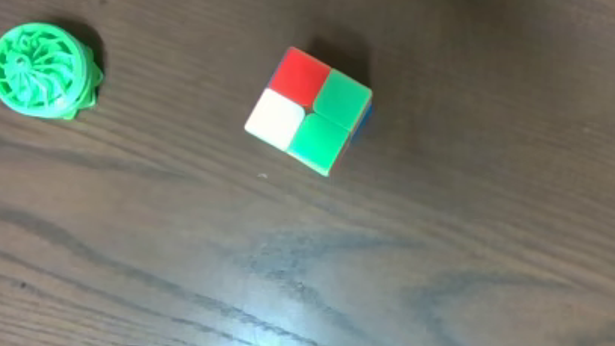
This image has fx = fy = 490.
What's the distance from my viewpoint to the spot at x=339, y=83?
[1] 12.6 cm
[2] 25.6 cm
2
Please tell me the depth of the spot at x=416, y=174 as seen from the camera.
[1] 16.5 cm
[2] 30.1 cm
2
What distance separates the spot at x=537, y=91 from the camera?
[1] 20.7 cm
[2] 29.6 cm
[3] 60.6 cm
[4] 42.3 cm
2
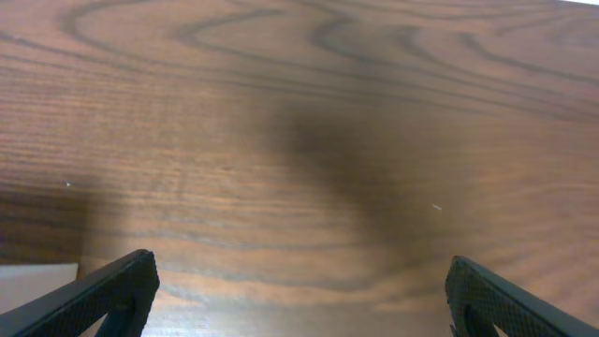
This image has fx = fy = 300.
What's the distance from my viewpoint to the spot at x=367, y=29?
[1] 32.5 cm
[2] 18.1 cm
1
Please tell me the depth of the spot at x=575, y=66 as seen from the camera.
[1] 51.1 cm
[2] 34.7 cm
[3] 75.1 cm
2
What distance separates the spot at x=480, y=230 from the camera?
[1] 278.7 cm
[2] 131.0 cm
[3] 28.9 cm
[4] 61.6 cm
3
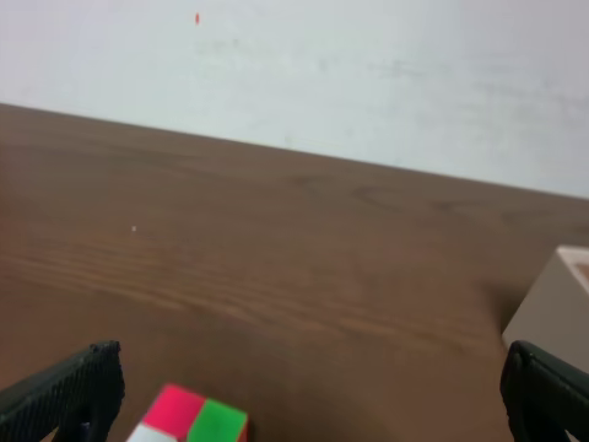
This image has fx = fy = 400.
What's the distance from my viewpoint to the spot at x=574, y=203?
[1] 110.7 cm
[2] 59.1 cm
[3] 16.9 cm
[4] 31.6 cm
2
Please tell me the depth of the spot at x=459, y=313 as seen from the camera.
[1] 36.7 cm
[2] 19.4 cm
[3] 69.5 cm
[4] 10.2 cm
1
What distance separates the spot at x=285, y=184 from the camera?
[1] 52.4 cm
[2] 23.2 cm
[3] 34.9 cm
1
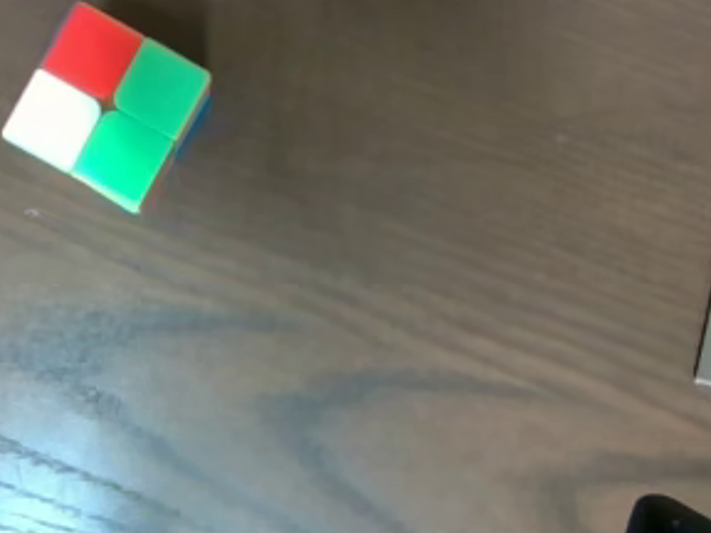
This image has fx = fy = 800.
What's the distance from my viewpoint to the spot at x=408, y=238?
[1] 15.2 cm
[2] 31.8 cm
2
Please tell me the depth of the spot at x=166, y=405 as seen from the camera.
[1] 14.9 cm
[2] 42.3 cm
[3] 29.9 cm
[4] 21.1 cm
3
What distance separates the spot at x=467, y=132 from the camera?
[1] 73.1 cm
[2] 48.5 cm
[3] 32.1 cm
3
